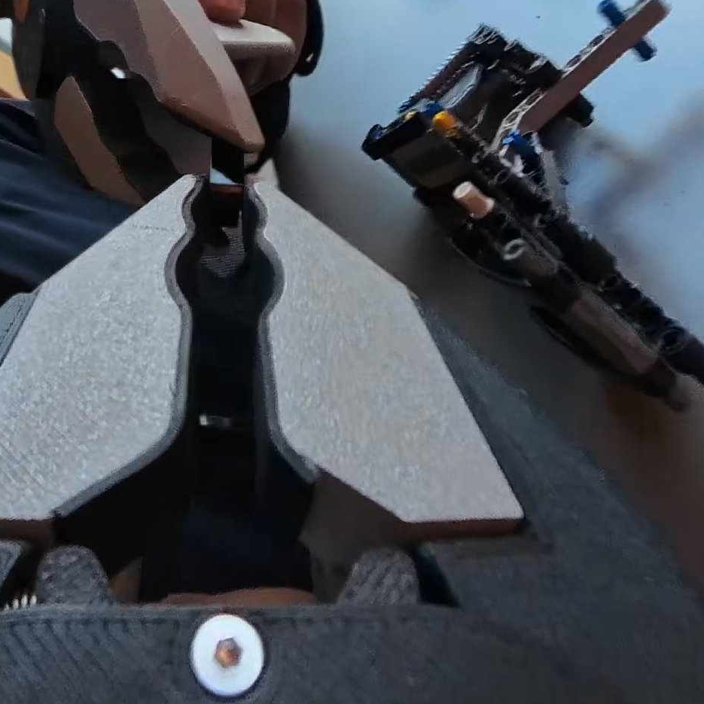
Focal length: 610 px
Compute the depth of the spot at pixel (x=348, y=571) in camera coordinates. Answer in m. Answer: 0.079 m.
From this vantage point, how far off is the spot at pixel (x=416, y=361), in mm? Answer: I'd say 89 mm.
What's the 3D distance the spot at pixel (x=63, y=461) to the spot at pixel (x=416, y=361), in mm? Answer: Close to 48 mm.
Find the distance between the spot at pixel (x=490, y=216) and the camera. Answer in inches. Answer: 5.7 in.
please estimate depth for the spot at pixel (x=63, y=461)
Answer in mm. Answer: About 68 mm.
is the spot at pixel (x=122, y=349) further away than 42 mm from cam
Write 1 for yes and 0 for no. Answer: 1
